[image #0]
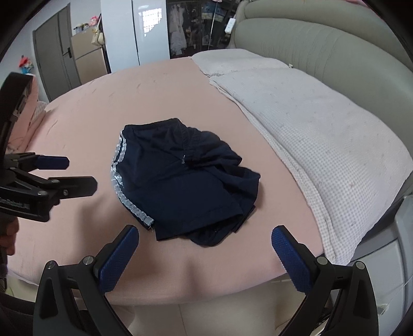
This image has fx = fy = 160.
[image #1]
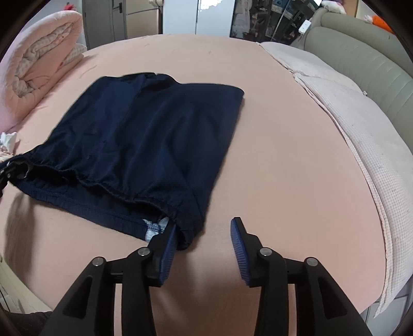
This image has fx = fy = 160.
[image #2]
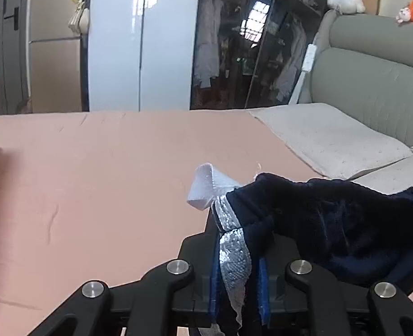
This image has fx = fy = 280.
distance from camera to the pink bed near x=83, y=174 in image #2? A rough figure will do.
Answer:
Somewhere near 28in.
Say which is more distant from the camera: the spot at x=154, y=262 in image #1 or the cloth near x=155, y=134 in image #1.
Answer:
The cloth near x=155, y=134 in image #1, by depth.
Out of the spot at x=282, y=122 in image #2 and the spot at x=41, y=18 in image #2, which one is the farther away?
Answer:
It's the spot at x=41, y=18 in image #2.
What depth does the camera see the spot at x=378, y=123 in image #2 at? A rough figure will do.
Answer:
The camera is 38in from the spot at x=378, y=123 in image #2.
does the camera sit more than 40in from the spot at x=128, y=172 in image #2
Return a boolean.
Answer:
false
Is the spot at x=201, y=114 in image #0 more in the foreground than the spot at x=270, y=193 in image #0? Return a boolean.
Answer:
false
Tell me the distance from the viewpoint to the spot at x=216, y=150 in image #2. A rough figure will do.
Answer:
Roughly 36in.
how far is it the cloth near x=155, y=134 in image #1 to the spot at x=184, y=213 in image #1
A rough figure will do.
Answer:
Best guess: 4in.
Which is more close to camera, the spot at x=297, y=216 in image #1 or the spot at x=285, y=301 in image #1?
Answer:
The spot at x=285, y=301 in image #1, by the look of it.
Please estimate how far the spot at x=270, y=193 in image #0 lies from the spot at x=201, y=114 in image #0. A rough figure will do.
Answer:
About 10in, straight-line.
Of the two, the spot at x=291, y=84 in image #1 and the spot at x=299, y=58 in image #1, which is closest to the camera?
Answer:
That would be the spot at x=291, y=84 in image #1.
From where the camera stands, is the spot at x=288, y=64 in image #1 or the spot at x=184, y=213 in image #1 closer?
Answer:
Looks like the spot at x=184, y=213 in image #1.
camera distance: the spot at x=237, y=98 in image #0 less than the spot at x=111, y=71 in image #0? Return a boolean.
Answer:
true
